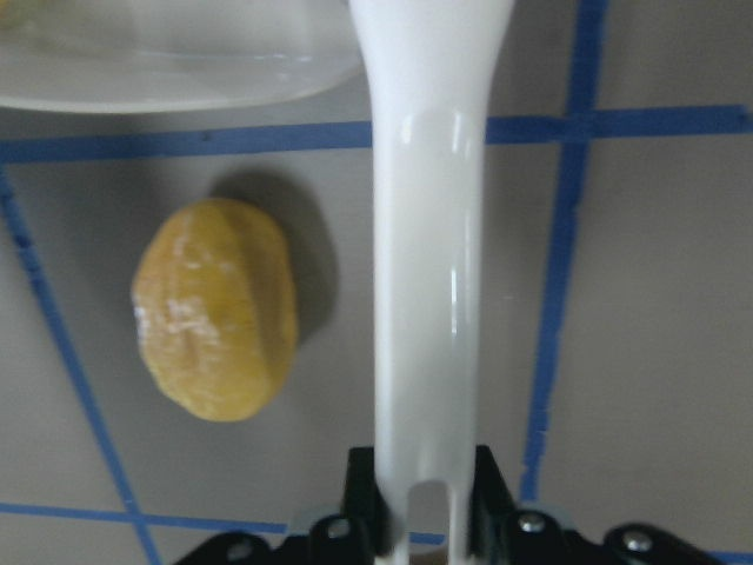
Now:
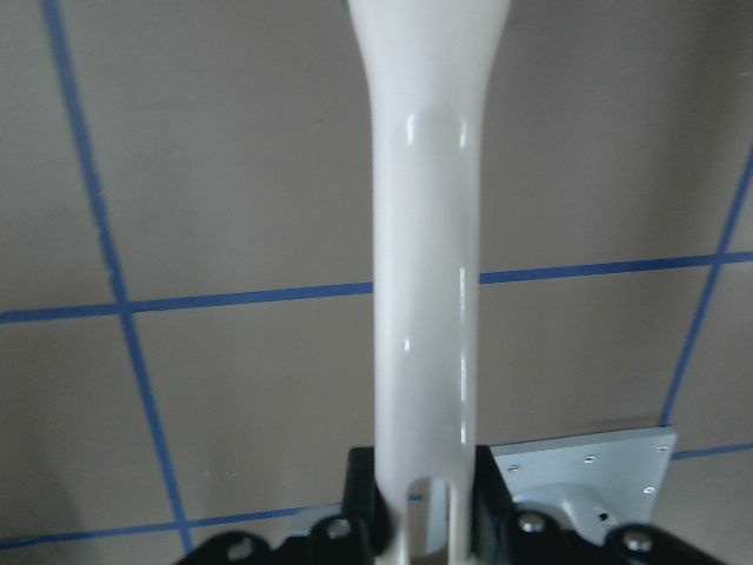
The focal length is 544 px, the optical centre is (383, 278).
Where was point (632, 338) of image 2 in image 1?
out of view
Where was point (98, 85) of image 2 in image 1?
[604, 315]
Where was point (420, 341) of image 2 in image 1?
moved
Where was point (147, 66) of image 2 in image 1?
[687, 295]
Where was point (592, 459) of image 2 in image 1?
out of view
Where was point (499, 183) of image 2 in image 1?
out of view
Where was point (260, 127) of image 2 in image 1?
out of view
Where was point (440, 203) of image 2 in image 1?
moved
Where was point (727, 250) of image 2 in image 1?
out of view
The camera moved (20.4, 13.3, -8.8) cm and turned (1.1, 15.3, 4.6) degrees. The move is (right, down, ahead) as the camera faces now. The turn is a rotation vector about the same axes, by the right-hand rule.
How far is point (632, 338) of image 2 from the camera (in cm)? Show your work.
Same point in image 1: out of view, so can't triangulate
Depth ≈ 49.4 cm
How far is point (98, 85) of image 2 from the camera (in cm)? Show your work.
Same point in image 1: (604, 315)
Lens distortion: small
Corrected for the turn = (604, 315) rotated by (-1.1, -15.3, -4.6) degrees = (451, 312)
Parallax in x = 451 - 98 = 353 px
Pixels from centre = 451 - 383 = 68 px
Depth = (focal length * move right - pixels from centre * move ahead) / parallax = (544 * 20.4 - 68 * (-8.8)) / 353 = (11097.6 - (-598.4)) / 353 = 11696 / 353 = 33.1 cm
